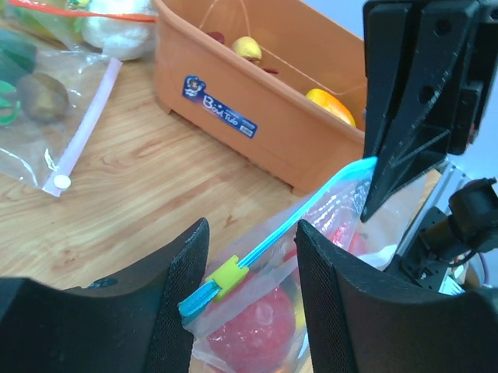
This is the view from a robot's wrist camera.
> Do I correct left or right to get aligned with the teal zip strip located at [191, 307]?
left
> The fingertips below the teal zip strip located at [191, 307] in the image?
no
